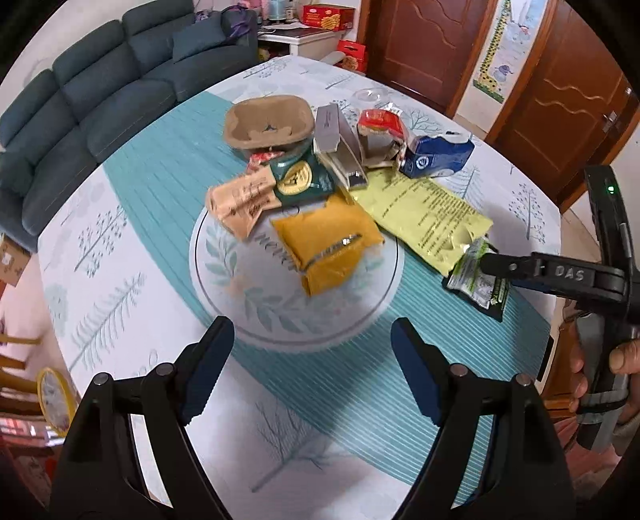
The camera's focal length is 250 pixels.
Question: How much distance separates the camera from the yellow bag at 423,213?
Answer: 8.5 inches

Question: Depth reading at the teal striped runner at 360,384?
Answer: 7.1 inches

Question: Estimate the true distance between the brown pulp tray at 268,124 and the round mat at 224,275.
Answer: 8.4 inches

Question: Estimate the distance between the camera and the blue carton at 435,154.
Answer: 8.7 inches

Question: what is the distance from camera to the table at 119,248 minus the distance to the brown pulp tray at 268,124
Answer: -3.0 inches

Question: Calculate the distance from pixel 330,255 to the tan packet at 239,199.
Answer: 3.5 inches

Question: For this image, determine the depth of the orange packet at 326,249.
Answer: 8.2 inches

